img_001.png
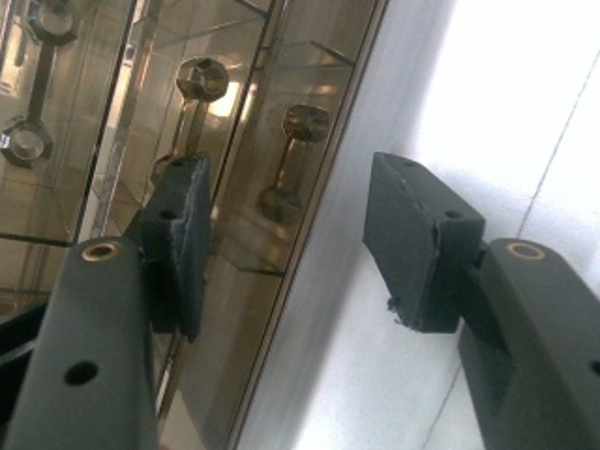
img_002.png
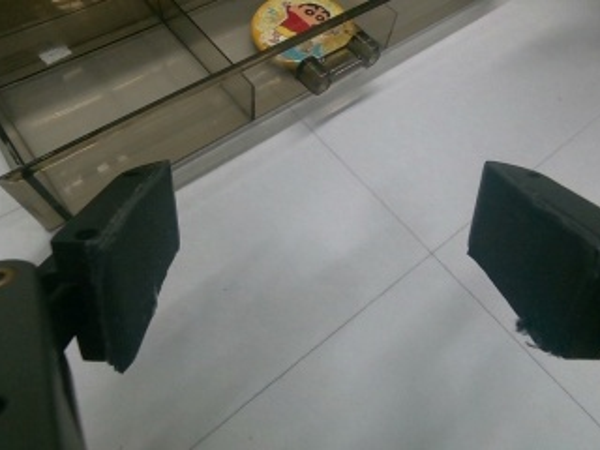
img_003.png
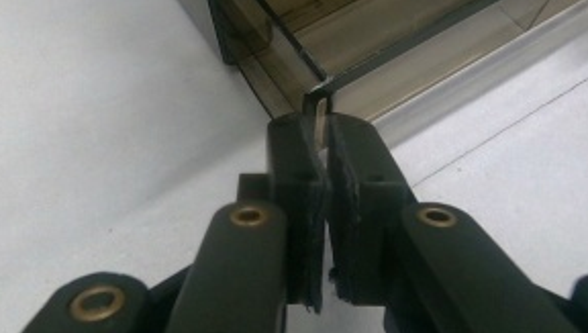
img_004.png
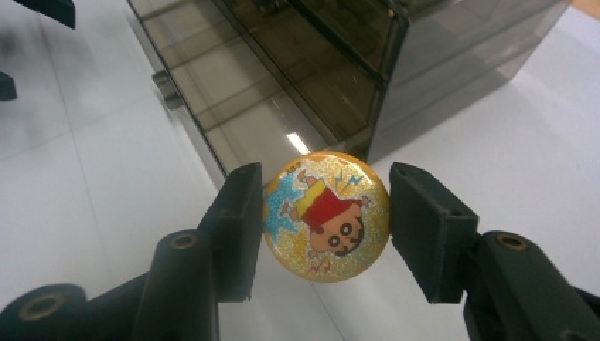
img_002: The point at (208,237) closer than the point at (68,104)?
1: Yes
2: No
1
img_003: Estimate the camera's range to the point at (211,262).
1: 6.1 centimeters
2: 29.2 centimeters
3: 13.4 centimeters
1
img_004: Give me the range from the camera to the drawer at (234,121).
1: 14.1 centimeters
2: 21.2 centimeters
2
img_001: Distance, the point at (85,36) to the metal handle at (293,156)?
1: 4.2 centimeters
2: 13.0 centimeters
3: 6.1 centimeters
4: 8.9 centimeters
3
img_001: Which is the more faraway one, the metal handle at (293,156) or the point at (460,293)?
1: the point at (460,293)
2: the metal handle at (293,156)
2
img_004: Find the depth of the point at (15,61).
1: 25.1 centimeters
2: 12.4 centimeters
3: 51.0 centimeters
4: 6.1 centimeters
1
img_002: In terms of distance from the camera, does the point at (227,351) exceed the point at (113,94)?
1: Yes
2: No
2
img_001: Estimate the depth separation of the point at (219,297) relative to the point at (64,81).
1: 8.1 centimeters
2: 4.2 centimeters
2
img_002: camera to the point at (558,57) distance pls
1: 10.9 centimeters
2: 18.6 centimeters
2
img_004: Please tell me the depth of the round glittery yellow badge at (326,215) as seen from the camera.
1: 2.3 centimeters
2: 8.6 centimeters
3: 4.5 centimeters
2
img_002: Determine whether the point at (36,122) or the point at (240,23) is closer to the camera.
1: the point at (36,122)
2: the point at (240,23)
1
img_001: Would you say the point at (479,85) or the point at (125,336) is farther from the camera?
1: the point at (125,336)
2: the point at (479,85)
2
